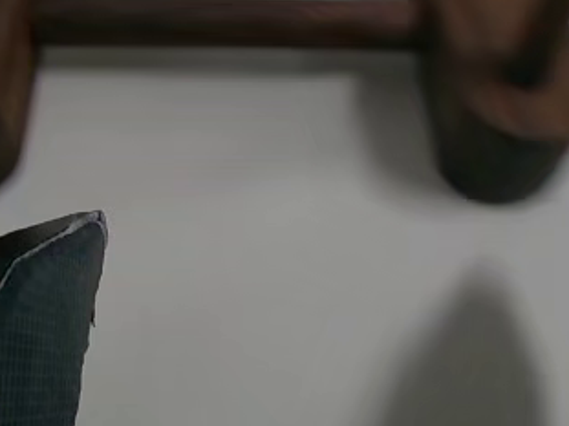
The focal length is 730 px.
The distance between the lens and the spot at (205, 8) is 0.128 meters.
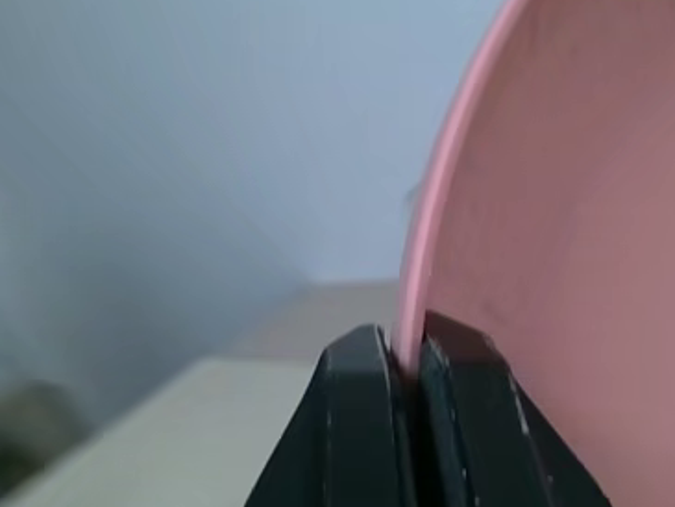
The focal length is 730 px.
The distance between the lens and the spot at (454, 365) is 0.076 meters.
